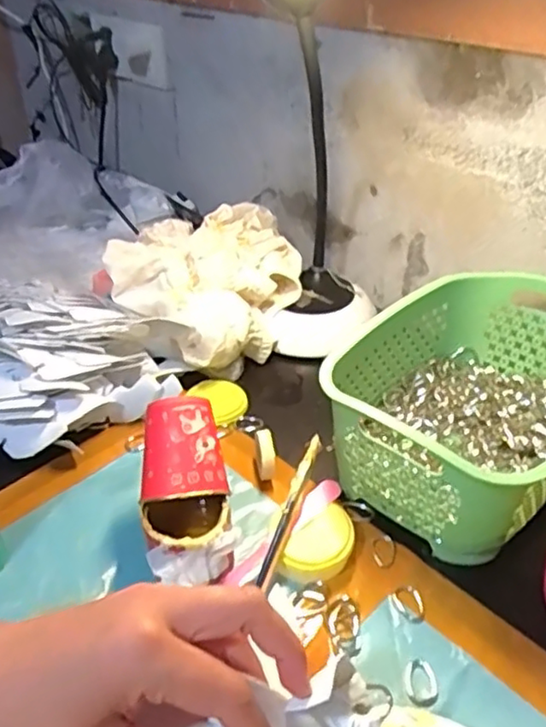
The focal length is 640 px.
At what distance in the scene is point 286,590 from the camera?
0.507 m

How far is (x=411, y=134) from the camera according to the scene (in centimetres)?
69.0

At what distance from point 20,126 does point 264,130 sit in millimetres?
699

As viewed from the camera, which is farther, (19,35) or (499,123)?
(19,35)

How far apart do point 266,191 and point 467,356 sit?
14.68 inches

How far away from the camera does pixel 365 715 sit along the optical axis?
12.50 inches

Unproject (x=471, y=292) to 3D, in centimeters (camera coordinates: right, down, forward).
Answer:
(20.1, -7.3, 66.3)

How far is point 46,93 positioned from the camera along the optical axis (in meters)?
1.097

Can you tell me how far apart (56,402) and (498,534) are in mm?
398

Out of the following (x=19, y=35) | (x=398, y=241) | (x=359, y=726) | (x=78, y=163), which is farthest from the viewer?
(x=19, y=35)

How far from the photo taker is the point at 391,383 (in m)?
0.648

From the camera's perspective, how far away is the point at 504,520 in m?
0.491

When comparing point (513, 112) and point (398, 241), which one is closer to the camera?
point (513, 112)

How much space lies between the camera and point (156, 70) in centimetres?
90.6

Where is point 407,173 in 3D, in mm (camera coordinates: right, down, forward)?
(149, -213, 721)

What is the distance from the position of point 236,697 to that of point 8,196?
78.5 cm

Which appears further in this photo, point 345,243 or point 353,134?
point 345,243

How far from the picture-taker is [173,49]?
2.797 ft

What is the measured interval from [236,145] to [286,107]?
12.8 centimetres

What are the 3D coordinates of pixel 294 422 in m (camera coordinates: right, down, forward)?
(0.022, 0.062, 0.681)

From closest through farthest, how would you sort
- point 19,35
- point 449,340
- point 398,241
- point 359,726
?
point 359,726 → point 449,340 → point 398,241 → point 19,35

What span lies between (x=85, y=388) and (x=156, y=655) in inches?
15.86

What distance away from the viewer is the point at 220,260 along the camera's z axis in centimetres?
71.8
